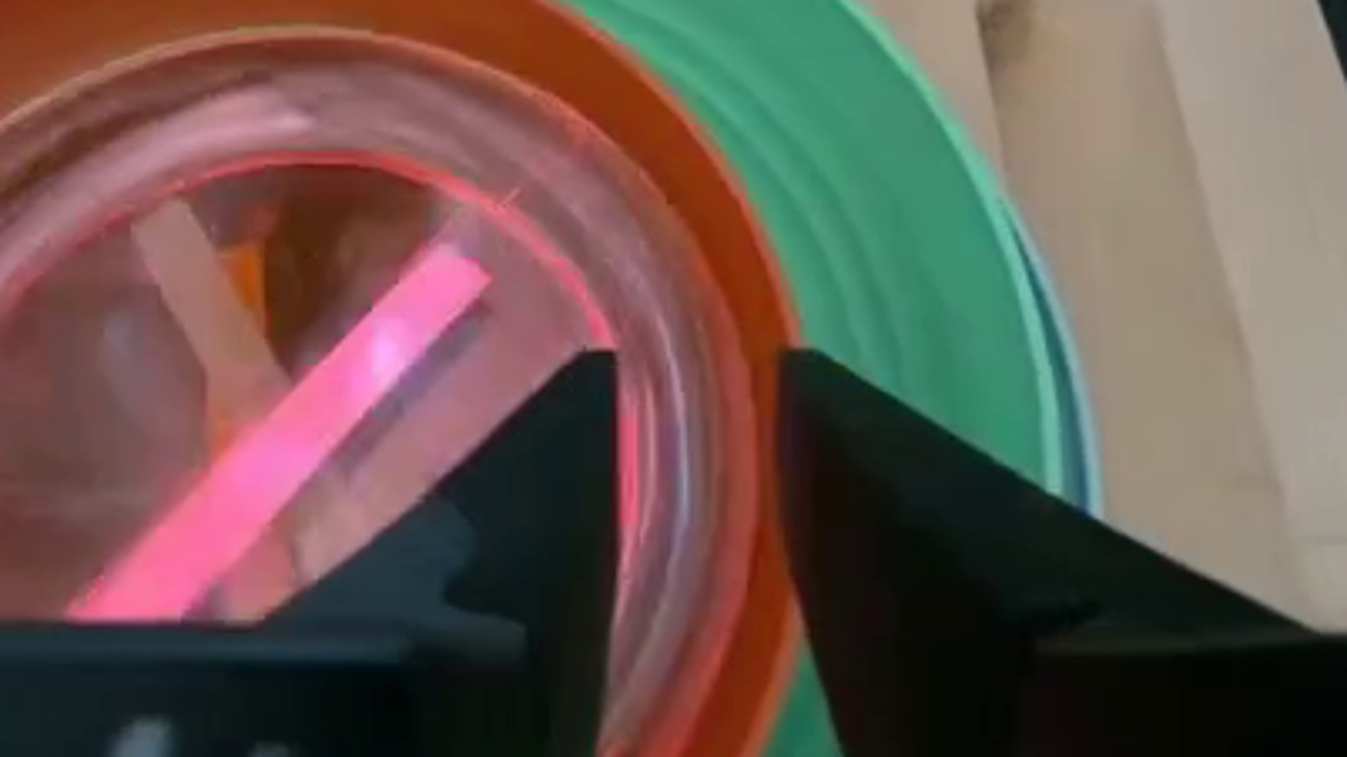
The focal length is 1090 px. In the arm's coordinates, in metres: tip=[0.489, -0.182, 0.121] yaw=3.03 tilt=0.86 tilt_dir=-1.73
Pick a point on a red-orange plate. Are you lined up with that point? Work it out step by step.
Red-orange plate: pixel (18, 15)
Where the gripper would land if lowered vertically: (644, 552)
Error right in the image ≈ -0.114 m
Error up in the image ≈ 0.096 m
Image right, in the arm's axes = (cos(yaw), sin(yaw)) = (cos(3.03), sin(3.03)) = (-0.994, 0.111)
Image up, in the arm's axes = (-sin(yaw), cos(yaw)) = (-0.111, -0.994)
Move = error right · image right + error up · image up = -0.114 · (-0.994, 0.111) + 0.096 · (-0.111, -0.994) = (0.103, -0.108) m
Goal = tip + move = (0.489, -0.182) + (0.103, -0.108) = (0.592, -0.290) m
Length of the move = √(0.103² + (-0.108)²) = 0.149 m
Lined up (within 0.02 m)? 0.149 ≥ 0.02, so no
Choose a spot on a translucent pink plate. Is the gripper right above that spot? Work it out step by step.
Translucent pink plate: pixel (152, 339)
Where the gripper would land if lowered vertically: (644, 552)
Error right in the image ≈ -0.085 m
Error up in the image ≈ 0.040 m
Image right, in the arm's axes = (cos(yaw), sin(yaw)) = (cos(3.03), sin(3.03)) = (-0.994, 0.111)
Image up, in the arm's axes = (-sin(yaw), cos(yaw)) = (-0.111, -0.994)
Move = error right · image right + error up · image up = -0.085 · (-0.994, 0.111) + 0.040 · (-0.111, -0.994) = (0.080, -0.049) m
Goal = tip + move = (0.489, -0.182) + (0.080, -0.049) = (0.569, -0.231) m
Length of the move = √(0.080² + (-0.049)²) = 0.094 m
Lined up (within 0.02 m)? 0.094 ≥ 0.02, so no
